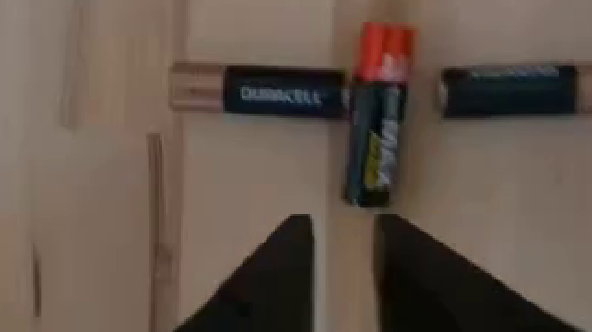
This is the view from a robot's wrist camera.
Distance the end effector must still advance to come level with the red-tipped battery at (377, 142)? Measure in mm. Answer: Approximately 48 mm
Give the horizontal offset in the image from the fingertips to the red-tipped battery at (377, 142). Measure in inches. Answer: 0.6 in right
